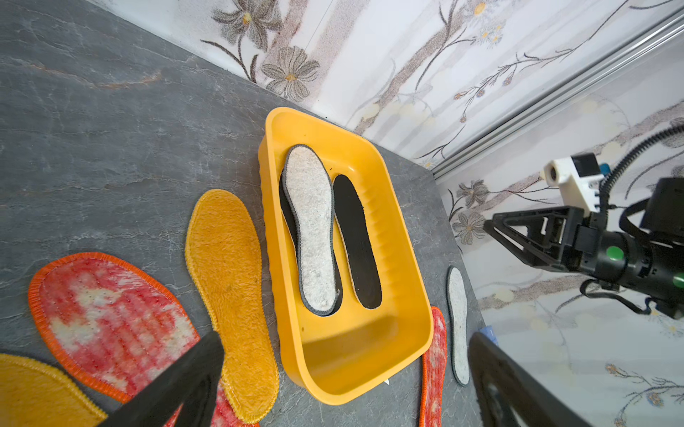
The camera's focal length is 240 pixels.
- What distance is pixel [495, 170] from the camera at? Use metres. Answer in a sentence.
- From the viewpoint of this photo, pixel [495, 170] is 0.747 metres away.
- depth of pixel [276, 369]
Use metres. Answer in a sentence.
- Pixel [276, 369] sits 0.260 metres from the camera.
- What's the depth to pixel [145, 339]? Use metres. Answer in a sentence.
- Pixel [145, 339] has a depth from the camera of 0.203 metres.
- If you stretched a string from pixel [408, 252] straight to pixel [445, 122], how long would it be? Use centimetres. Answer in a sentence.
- A straight line from pixel [408, 252] to pixel [445, 122] would be 44.1 centimetres long.
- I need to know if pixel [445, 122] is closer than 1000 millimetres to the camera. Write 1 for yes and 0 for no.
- 1
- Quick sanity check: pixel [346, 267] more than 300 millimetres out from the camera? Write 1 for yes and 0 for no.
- 1
